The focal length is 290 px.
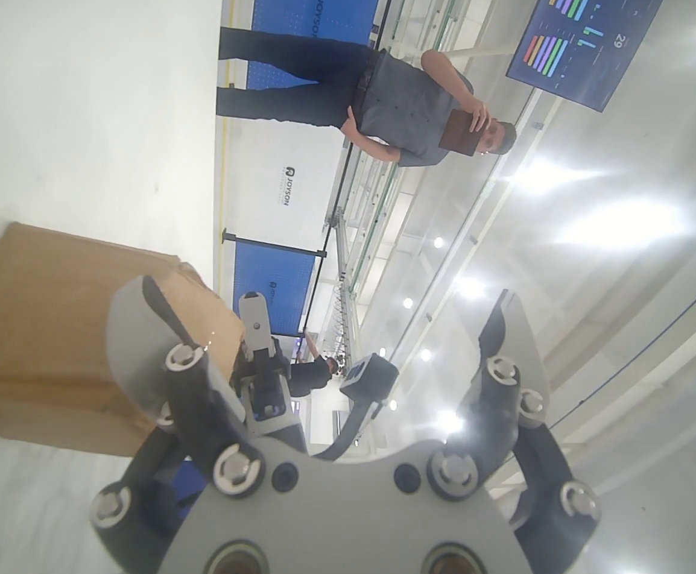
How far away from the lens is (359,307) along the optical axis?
24.143 feet

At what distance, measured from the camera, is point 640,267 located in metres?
3.442

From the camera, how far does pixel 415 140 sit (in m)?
1.509

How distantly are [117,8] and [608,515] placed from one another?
6.937 meters

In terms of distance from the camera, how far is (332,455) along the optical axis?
247 millimetres

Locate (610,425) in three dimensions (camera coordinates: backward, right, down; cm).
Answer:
(-432.3, 413.8, 219.7)

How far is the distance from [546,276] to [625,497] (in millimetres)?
3566

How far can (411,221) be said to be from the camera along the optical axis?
570.0cm

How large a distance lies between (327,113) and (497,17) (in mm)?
3418

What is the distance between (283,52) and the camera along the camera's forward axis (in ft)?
4.358

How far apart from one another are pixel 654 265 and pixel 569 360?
1.807 meters

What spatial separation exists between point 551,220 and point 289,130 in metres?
3.615

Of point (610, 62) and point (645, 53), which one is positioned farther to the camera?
point (645, 53)

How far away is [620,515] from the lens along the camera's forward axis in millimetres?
3963

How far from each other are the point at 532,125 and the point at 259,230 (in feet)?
12.379

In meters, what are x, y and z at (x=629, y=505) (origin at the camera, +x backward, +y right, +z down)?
(-3.875, 4.172, 3.253)

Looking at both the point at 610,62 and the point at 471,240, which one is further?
the point at 471,240

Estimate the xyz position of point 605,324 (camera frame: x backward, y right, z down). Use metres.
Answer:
(-3.921, 3.643, 0.541)

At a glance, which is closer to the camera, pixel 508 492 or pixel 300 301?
pixel 300 301

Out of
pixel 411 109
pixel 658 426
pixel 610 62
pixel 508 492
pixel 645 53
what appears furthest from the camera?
pixel 508 492

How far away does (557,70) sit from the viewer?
7.577 feet

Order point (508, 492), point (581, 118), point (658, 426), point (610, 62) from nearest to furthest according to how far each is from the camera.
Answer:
1. point (610, 62)
2. point (581, 118)
3. point (658, 426)
4. point (508, 492)

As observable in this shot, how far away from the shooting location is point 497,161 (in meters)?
3.998
